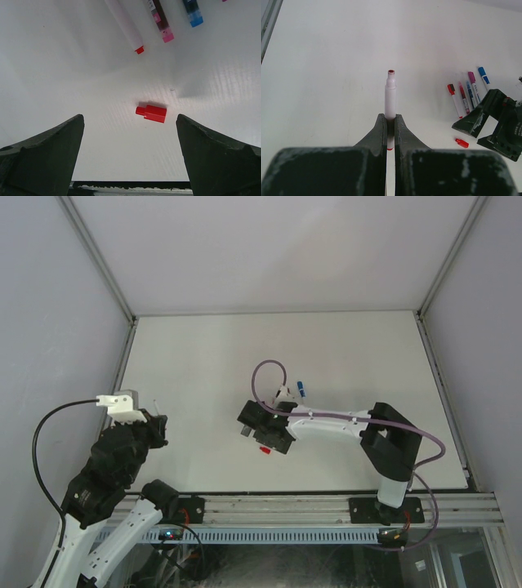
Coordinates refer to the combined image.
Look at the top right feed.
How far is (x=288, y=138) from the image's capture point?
0.34 metres

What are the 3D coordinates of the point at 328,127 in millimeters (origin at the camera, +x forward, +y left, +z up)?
(368, 150, -67)

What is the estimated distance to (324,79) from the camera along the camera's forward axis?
0.41 metres

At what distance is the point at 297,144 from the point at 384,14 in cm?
46.1

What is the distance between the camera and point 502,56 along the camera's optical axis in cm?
57.7

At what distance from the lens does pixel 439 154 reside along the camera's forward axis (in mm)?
34

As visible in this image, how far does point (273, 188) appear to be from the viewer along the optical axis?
0.03 m

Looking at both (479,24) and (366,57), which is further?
(479,24)

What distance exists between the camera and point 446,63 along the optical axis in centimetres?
50.8

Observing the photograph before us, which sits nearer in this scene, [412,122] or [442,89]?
[412,122]

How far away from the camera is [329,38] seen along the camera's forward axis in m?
0.45

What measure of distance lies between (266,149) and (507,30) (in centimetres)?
88.1

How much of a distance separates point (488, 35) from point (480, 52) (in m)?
0.11

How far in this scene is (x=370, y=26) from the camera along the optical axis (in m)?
0.50

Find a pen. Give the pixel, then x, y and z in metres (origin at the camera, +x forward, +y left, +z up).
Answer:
(390,96), at (0.112, 0.002, 0.001)

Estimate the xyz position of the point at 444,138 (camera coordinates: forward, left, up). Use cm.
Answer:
(41.7, -13.7, -10.7)

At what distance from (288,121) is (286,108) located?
1.21 inches

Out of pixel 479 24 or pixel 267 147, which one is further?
pixel 479 24
